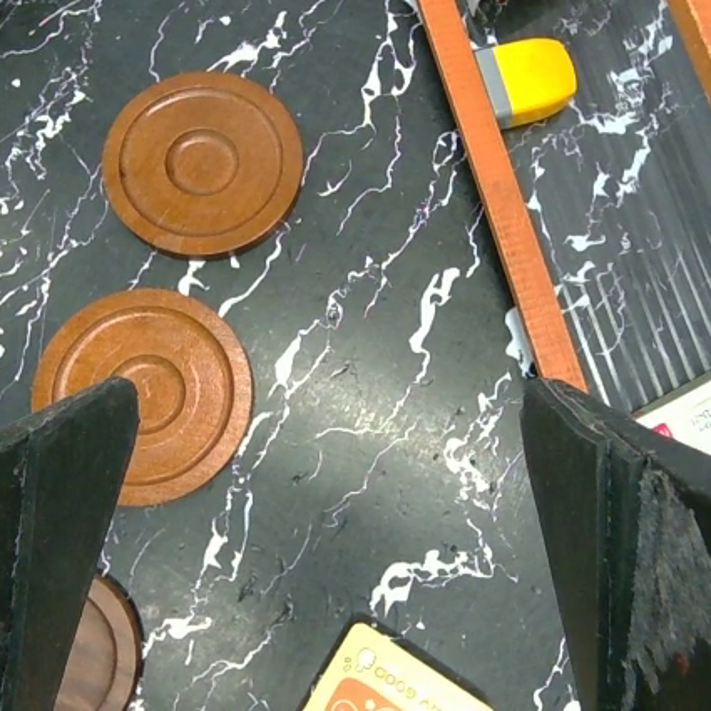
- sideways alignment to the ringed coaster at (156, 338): Left: 9.7 cm.
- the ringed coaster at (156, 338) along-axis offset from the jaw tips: 12.6 cm.
